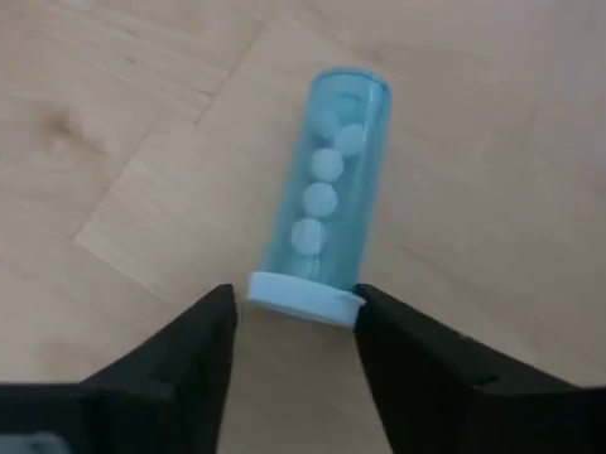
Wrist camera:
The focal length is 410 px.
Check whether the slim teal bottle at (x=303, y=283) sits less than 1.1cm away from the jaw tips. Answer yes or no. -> No.
